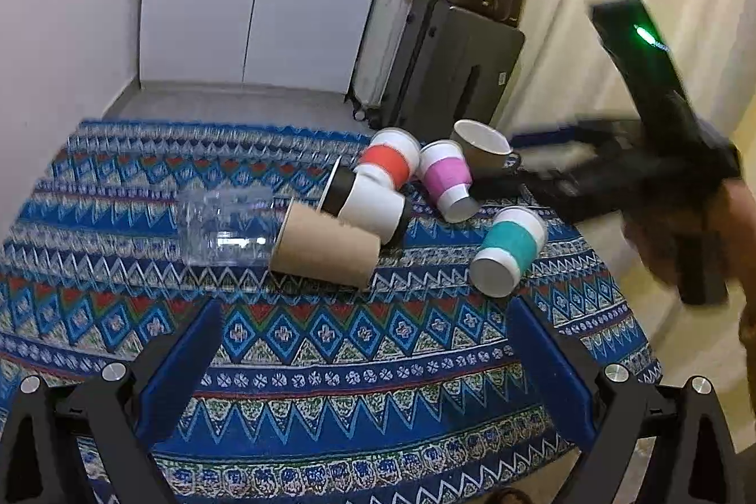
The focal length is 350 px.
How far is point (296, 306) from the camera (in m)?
0.291
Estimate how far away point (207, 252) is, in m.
0.274
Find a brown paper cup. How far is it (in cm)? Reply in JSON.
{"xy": [313, 246], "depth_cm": 28.5}
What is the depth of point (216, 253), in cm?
27.7
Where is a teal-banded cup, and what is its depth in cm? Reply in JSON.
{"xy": [515, 241], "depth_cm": 34.3}
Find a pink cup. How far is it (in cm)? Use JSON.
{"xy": [443, 172], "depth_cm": 42.9}
